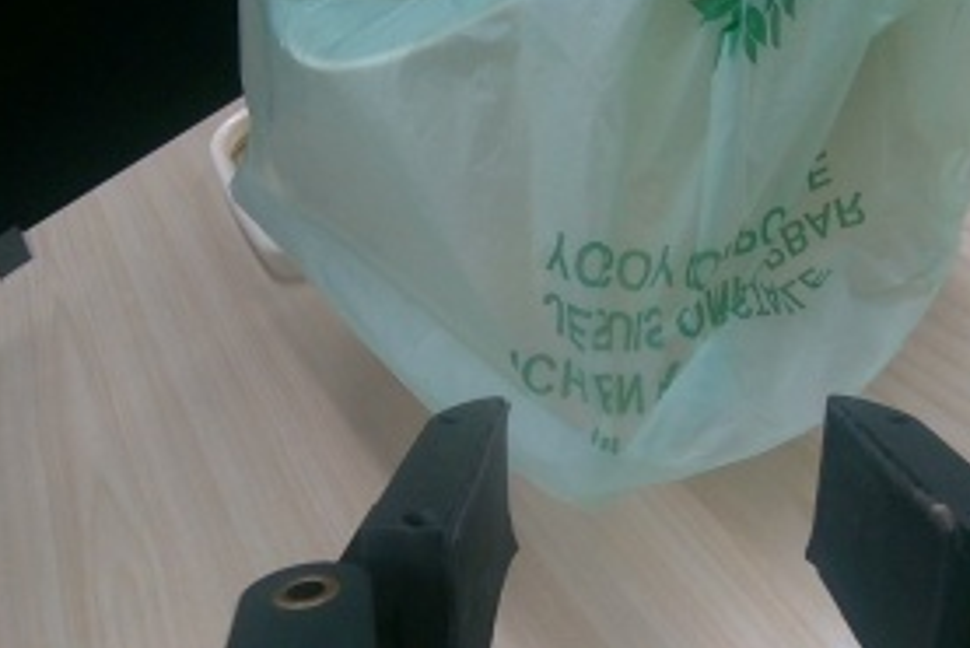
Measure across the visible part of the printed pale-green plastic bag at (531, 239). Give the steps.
Physical size ≈ 18.9 cm
Endpoints: (274, 239), (957, 239)
Size in pixels = 957 - 274 = 683 px
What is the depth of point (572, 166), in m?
0.139
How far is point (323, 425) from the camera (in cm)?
29.2
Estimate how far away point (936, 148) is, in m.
0.191
